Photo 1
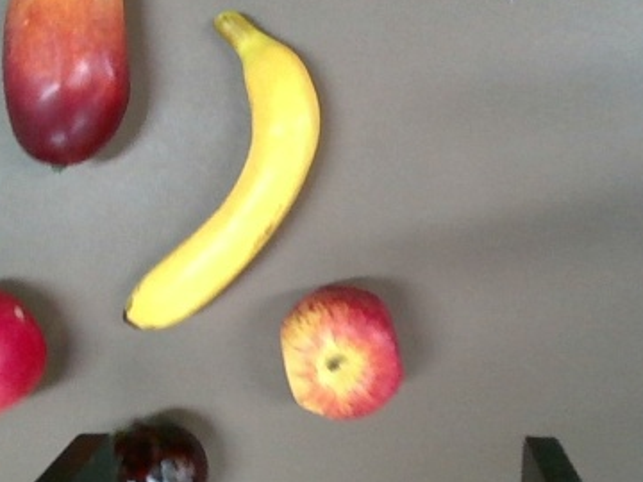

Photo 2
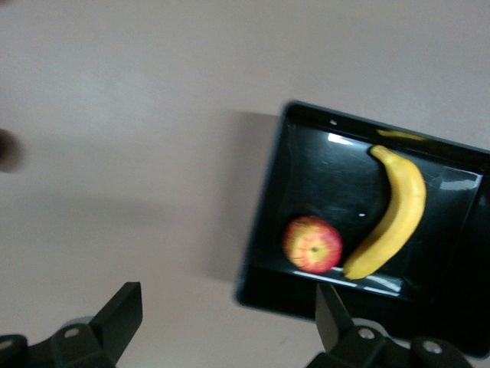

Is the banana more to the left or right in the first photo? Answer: left
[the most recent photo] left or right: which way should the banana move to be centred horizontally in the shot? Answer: left
